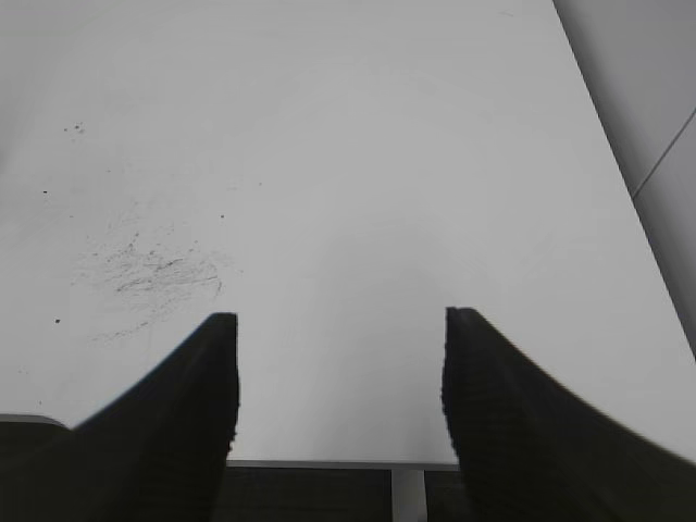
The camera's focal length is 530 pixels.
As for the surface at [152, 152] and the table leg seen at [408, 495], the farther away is the table leg seen at [408, 495].
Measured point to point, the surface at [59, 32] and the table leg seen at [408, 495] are eight hundred thirty-nine millimetres apart.
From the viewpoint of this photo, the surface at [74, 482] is sixty-two millimetres away.
